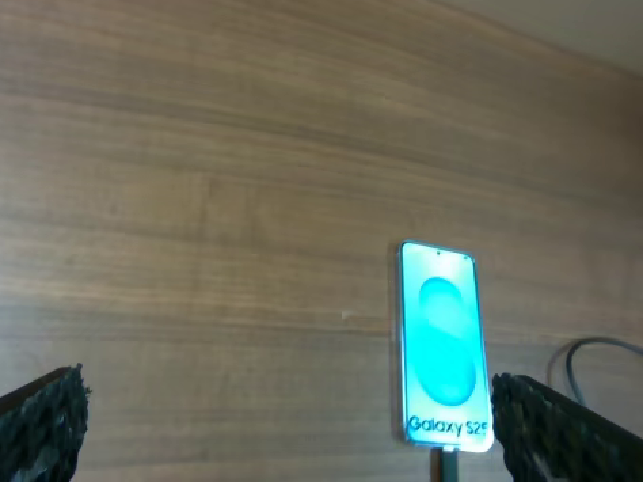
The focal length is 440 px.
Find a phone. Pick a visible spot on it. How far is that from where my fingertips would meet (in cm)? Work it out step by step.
Where the fingertips would meet: at (294, 395), depth ≈ 9.5 cm
Phone: at (444, 378), depth ≈ 31.6 cm
Forward = object depth - fingertip depth = 31.6 - 9.5 = 22.1 cm
Right of the fingertips ≈ 10.6 cm
Down from the fingertips ≈ 6.6 cm
Distance = sqrt(forward^2 + right^2 + down^2) = sqrt(22.1^2 + 10.6^2 + 6.6^2) = 25.4 cm
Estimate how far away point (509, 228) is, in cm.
40.9
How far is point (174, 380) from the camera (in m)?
0.26
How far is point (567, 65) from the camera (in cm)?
56.5
